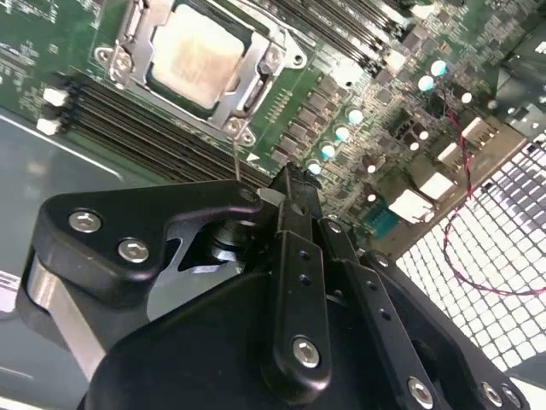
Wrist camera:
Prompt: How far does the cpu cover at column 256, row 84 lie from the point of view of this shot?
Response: 18.9 cm.

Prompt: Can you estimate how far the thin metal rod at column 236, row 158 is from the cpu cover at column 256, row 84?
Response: Roughly 5.0 cm.

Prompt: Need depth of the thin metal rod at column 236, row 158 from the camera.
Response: 21.9 cm.

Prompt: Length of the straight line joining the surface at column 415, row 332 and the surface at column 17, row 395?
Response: I'd say 12.9 cm.

